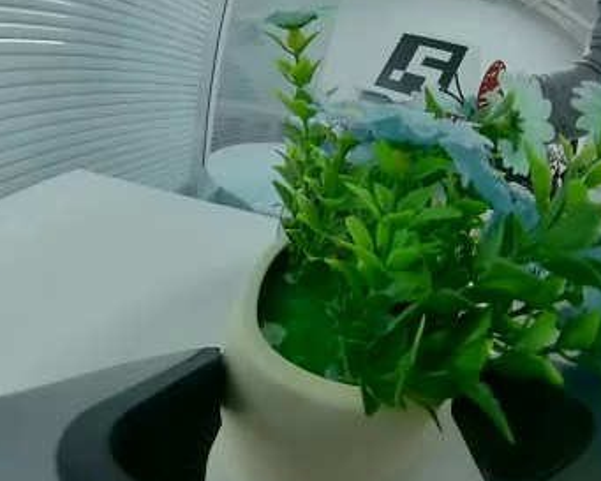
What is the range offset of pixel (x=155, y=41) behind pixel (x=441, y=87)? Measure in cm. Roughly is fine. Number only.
34
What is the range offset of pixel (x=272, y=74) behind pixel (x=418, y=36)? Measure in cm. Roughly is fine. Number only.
103
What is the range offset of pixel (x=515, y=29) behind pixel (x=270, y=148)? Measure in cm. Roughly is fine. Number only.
95
